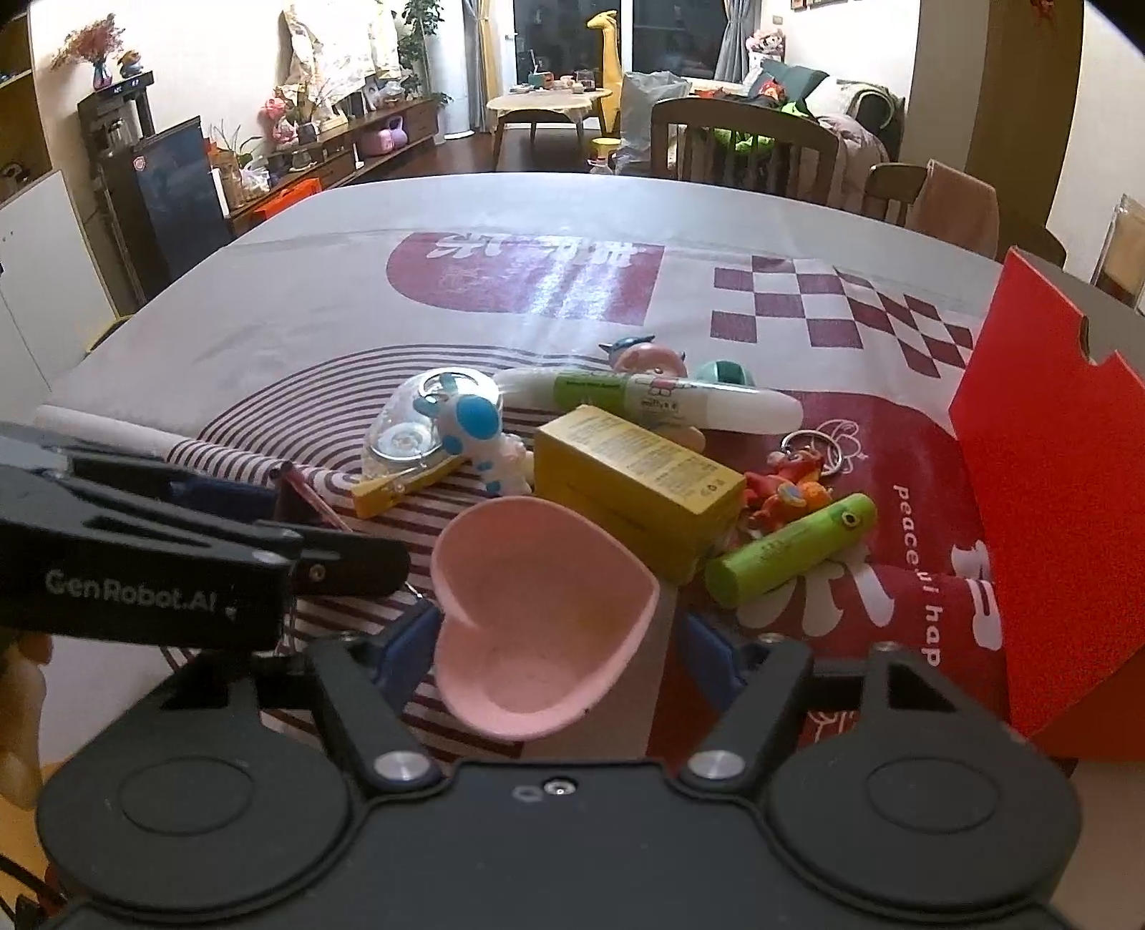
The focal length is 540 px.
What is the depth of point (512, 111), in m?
2.664
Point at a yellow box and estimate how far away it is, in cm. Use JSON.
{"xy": [670, 501], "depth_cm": 15.7}
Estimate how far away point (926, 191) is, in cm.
67.2
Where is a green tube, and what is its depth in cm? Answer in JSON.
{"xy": [741, 576], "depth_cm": 15.3}
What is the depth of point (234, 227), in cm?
195.6
